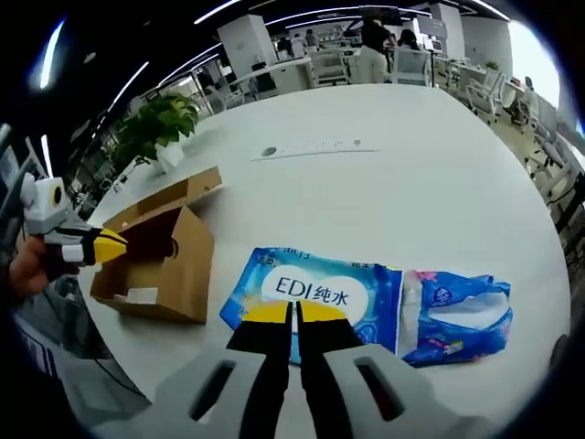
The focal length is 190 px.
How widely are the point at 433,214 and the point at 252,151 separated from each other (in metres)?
0.439

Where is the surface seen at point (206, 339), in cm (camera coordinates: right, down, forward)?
(-11.8, 16.8, 20.2)

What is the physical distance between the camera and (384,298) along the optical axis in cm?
15.4

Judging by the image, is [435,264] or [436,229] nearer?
[435,264]

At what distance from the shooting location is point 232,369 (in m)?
0.049

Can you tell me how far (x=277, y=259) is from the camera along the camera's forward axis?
21.6cm

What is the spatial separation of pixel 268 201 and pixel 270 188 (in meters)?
0.034

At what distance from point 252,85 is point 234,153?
419.1cm

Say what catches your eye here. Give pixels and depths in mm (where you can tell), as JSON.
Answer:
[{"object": "potted plant", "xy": [155, 128], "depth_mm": 467}, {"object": "smooth white counter", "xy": [411, 174], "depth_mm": 286}, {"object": "open cardboard box", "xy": [160, 261]}, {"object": "glossy blue wipes pack", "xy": [315, 294], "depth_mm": 176}, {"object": "crinkled tissue pack", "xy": [458, 316]}, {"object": "power strip", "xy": [311, 147], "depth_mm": 415}]

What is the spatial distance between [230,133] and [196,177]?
439 millimetres

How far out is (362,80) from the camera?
2038 mm

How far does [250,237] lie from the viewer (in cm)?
29.6

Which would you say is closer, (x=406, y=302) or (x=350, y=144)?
(x=406, y=302)

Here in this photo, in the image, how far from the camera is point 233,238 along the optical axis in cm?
30.5

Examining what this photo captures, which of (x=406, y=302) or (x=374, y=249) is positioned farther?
(x=374, y=249)

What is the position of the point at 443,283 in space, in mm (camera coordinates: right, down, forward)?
(142, 63, 132)

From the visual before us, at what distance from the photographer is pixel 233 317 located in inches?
6.83

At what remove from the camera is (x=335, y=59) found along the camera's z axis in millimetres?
1947
